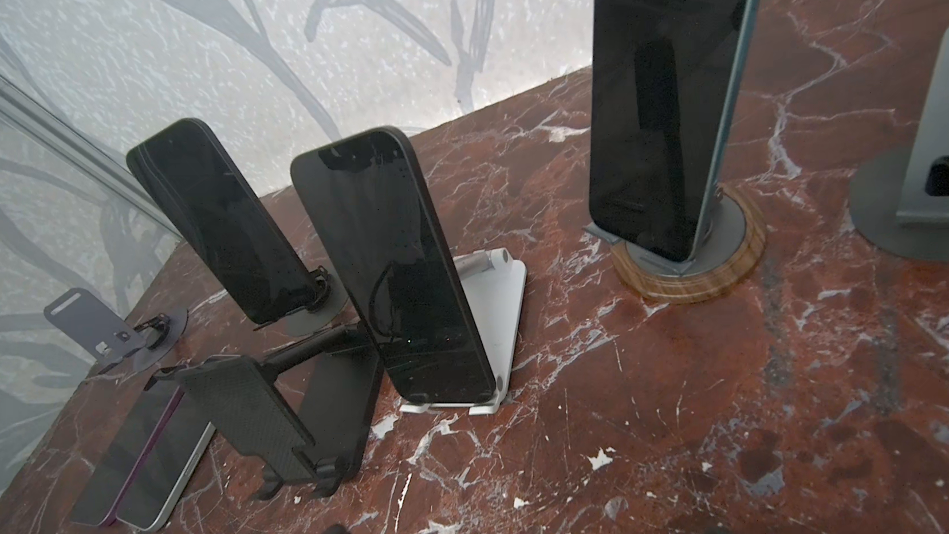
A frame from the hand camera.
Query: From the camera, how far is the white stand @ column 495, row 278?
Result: The depth is 29.3 centimetres.
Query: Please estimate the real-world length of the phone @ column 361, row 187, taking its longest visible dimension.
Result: About 14.5 centimetres.
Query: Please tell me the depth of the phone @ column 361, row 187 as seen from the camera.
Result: 18.4 centimetres.
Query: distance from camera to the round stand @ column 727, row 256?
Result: 22.9 centimetres from the camera.
